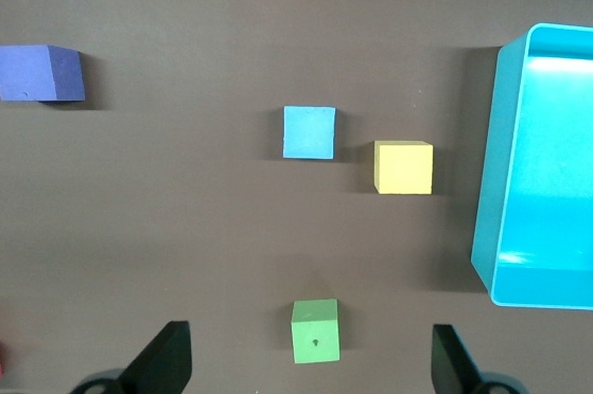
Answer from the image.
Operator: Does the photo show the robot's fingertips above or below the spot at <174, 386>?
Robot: Above.
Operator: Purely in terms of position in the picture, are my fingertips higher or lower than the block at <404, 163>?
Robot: Lower.
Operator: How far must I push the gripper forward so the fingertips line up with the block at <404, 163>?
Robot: Around 33.5 centimetres.
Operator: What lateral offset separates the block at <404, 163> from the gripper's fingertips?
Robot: Right by 8.9 centimetres.
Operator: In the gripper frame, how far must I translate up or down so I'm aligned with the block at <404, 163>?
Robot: Up by 4.5 centimetres.
